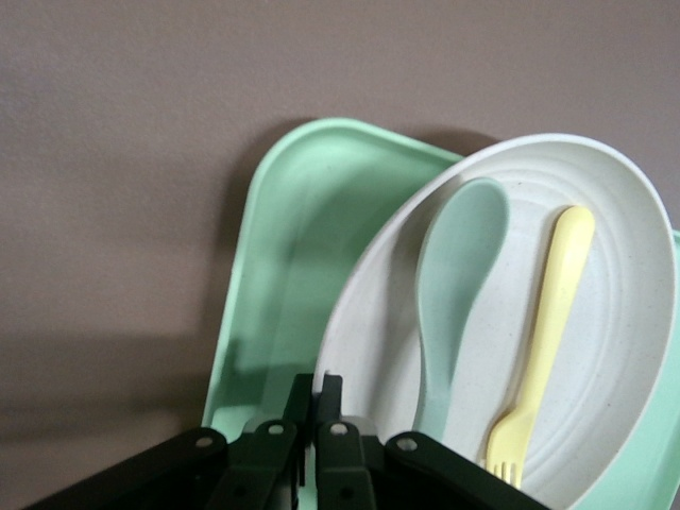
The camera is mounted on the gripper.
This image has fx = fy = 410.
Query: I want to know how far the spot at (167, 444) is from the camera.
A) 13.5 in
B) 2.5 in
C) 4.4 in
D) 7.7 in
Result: C) 4.4 in
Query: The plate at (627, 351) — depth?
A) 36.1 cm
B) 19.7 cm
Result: B) 19.7 cm
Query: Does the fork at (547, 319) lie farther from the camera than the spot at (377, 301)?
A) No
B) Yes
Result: B) Yes
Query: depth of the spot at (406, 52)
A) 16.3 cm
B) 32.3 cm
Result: A) 16.3 cm
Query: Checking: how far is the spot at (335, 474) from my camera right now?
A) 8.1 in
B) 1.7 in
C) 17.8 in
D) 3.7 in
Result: D) 3.7 in
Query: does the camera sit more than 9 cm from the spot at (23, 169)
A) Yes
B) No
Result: A) Yes
